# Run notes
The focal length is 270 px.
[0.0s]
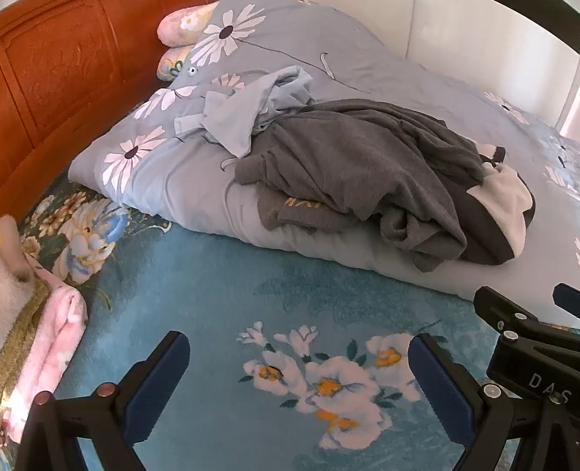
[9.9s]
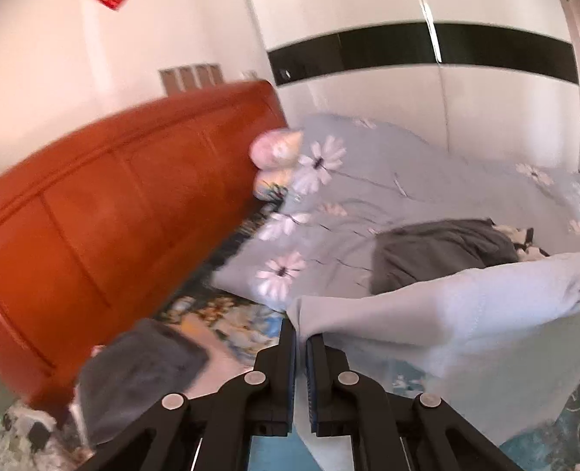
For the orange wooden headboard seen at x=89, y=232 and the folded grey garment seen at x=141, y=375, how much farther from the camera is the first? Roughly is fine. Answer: roughly 0.29 m
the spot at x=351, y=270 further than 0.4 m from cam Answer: yep
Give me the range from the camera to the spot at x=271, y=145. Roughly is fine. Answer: roughly 1.15 m
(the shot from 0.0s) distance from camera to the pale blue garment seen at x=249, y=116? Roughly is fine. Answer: roughly 0.37 m
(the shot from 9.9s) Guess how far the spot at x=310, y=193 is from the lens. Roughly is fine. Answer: roughly 0.96 m
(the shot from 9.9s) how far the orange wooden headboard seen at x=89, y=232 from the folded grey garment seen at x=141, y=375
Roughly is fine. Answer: roughly 0.51 m
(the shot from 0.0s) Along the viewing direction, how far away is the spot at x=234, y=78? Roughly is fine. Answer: roughly 0.56 m
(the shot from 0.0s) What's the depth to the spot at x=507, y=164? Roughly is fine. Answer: roughly 0.44 m
